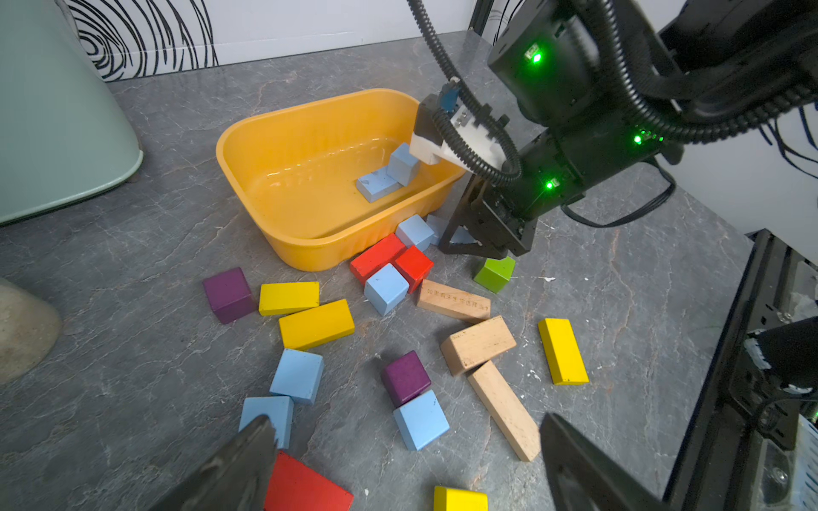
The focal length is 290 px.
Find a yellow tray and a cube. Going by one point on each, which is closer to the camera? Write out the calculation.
Yellow tray: at (265, 176), depth ≈ 32.8 cm
Cube: at (420, 420), depth ≈ 21.4 cm
Depths: 21.4 < 32.8
Closer to the camera: cube
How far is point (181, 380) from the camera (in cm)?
22.0
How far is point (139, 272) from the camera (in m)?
0.25
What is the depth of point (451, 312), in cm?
29.0
